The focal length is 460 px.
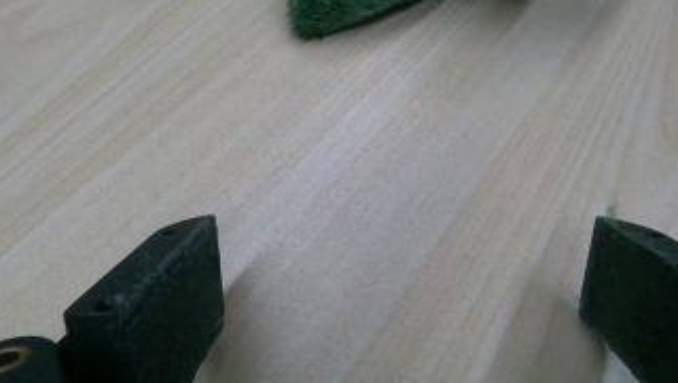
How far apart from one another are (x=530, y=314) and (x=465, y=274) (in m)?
0.017

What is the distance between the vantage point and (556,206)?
113 mm

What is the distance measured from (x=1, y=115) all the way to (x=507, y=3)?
158mm

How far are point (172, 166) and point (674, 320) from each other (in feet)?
0.374

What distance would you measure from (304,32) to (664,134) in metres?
0.108

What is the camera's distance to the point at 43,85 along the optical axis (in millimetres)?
141

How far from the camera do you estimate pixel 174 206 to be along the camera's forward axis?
0.387ft

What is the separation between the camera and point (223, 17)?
153 mm

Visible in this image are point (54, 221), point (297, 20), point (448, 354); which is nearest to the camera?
point (448, 354)

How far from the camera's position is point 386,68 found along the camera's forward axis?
13.9 centimetres

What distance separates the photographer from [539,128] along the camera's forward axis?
126mm

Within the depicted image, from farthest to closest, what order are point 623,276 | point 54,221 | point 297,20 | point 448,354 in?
point 297,20, point 54,221, point 448,354, point 623,276

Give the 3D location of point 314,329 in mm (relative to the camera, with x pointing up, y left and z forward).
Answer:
(-30, 5, 101)

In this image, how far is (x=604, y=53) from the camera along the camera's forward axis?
0.457 ft

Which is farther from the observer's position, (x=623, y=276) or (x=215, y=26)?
(x=215, y=26)

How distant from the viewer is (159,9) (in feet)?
0.513

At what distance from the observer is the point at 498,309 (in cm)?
10.1

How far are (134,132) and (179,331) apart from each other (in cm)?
7.6

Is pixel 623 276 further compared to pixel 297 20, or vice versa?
pixel 297 20

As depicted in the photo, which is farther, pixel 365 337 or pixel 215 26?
pixel 215 26

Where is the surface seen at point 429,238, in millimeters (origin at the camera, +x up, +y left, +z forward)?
(-11, -22, 110)

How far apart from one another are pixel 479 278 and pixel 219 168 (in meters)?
0.072

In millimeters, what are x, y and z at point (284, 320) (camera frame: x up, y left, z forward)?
(-29, 12, 102)
